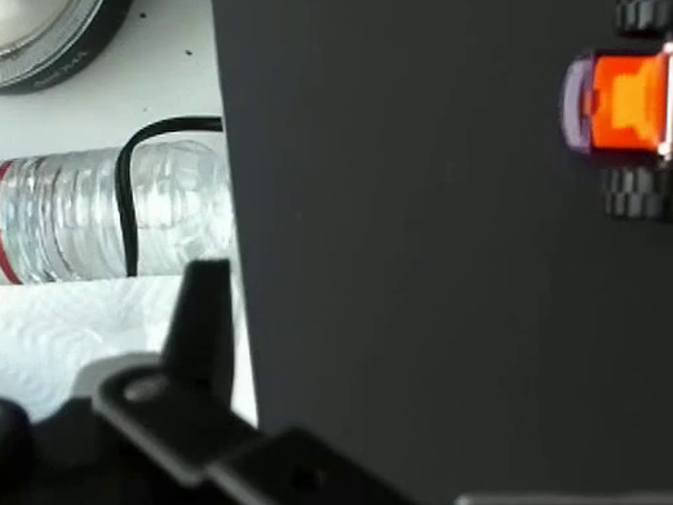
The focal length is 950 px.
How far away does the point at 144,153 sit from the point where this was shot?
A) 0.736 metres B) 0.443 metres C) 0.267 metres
B)
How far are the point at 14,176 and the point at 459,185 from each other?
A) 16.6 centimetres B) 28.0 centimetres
B)
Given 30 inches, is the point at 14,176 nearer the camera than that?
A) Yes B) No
A)
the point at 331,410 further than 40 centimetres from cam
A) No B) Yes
A)
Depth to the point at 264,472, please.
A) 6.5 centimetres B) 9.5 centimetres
B)
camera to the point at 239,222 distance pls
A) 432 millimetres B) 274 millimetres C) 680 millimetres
B)
